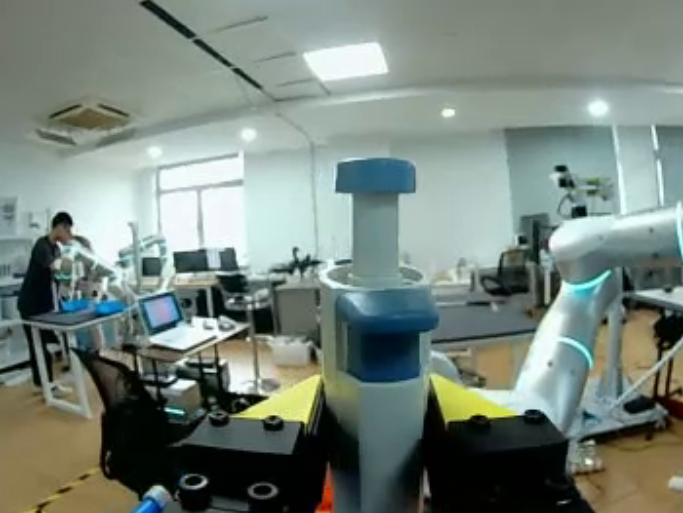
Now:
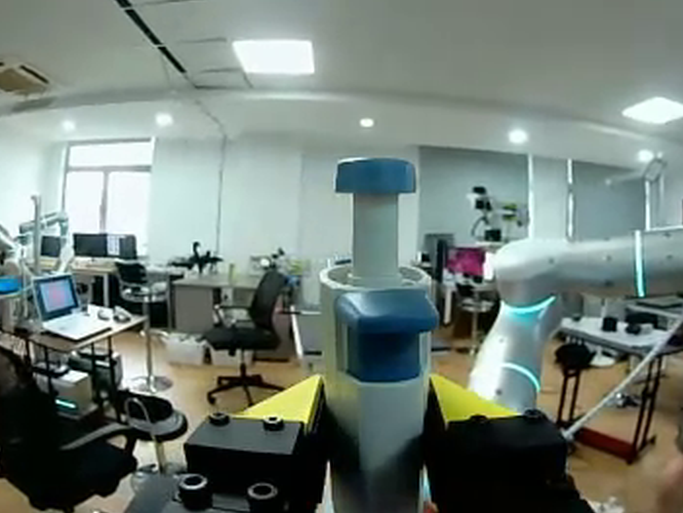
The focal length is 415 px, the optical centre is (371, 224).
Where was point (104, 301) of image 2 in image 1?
[208, 312]
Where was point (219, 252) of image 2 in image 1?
[319, 255]
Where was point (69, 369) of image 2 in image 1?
[177, 379]
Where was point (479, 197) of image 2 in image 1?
[561, 176]
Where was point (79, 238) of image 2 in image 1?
[178, 256]
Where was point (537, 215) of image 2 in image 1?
[628, 185]
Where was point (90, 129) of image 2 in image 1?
[177, 153]
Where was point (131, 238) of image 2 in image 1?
[231, 251]
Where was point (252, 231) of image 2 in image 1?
[349, 231]
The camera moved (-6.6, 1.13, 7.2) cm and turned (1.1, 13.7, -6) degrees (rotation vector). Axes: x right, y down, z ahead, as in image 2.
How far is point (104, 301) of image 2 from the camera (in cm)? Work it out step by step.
In image 1: (208, 312)
Lens distortion: too large to triangulate
Depth ≈ 441.3 cm
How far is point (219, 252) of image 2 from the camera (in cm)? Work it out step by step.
In image 1: (319, 255)
Lens distortion: too large to triangulate
Depth ≈ 505.6 cm
